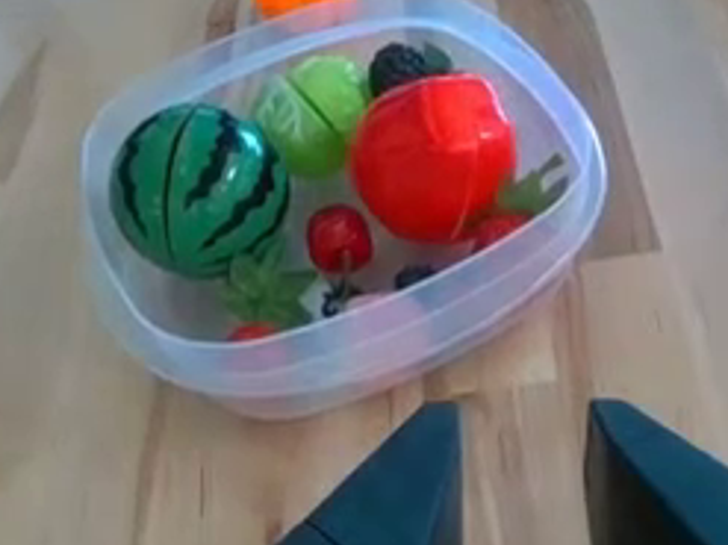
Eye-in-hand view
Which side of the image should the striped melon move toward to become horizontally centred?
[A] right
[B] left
[A]
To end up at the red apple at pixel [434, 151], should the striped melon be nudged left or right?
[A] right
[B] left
[A]
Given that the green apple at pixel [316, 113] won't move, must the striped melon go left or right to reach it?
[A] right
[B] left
[A]
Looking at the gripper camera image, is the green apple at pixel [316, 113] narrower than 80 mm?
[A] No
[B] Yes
[B]
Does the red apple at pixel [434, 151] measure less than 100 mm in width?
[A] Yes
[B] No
[A]
